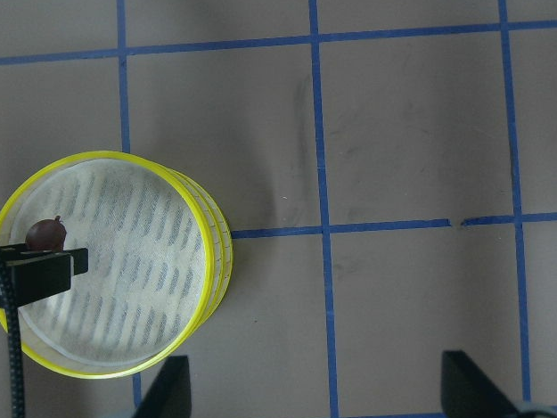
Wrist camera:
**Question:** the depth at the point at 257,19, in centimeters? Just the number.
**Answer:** 50.8

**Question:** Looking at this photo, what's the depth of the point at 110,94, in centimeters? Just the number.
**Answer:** 51.5

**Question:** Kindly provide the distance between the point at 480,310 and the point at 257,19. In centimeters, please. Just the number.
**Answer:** 45.1

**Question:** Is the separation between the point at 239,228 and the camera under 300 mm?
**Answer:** no

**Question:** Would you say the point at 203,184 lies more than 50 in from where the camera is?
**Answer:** no

